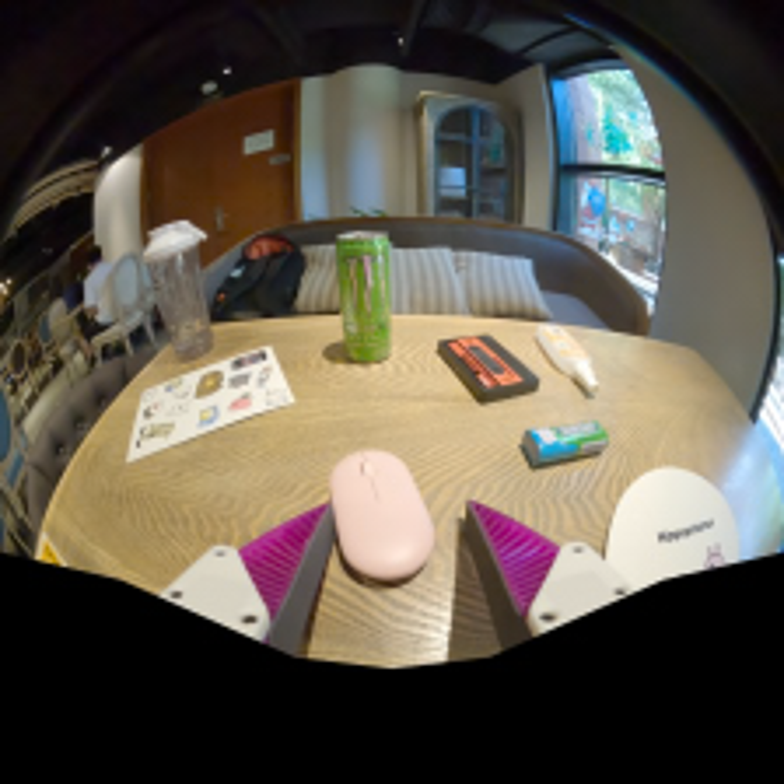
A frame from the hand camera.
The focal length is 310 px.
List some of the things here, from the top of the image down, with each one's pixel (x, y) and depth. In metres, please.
- clear plastic cup: [173, 250], 0.294 m
- green drink can: [362, 257], 0.291 m
- black backpack: [267, 274], 1.140 m
- grey sofa: [575, 281], 1.171 m
- striped pillow: [425, 281], 1.052 m
- striped pillow: [495, 285], 1.035 m
- striped pillow: [320, 288], 1.139 m
- white glue bottle: [561, 348], 0.355 m
- black and red cassette: [488, 372], 0.319 m
- sticker sheet: [197, 404], 0.307 m
- blue green gum pack: [540, 446], 0.222 m

